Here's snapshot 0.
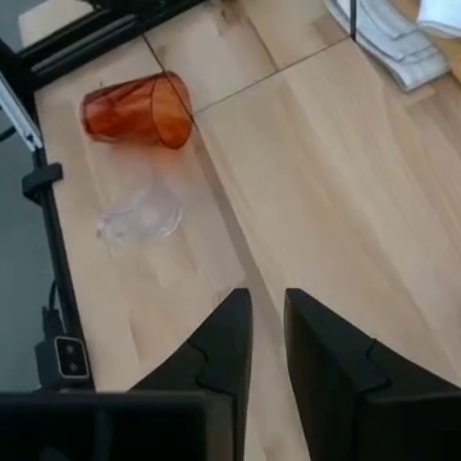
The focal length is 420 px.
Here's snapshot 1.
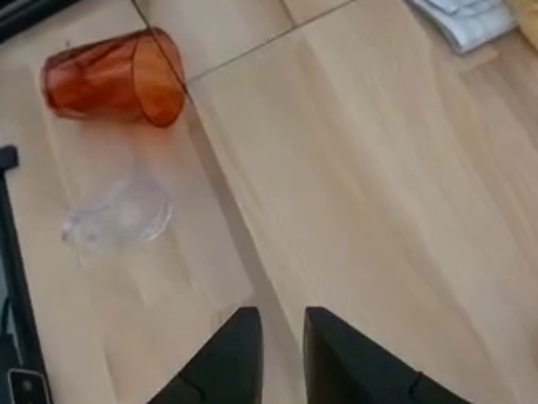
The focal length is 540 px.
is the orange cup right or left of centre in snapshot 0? Left
